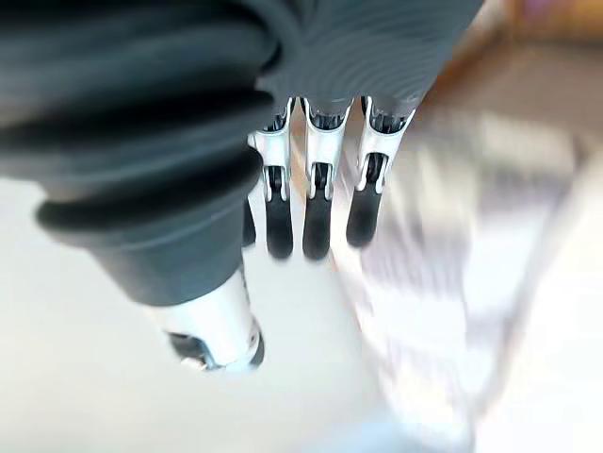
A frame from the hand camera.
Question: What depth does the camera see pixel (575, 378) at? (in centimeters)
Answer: It's roughly 22.9 cm from the lens.

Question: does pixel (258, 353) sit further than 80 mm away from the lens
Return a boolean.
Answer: True

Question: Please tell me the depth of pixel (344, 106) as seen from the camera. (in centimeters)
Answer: Roughly 12.0 cm from the viewpoint.

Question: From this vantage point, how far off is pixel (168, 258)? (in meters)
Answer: About 0.068 m from the camera.

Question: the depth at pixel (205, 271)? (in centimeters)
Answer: It's 7.5 cm away.

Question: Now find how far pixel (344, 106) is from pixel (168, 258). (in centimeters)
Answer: I'd say 9.5 cm.

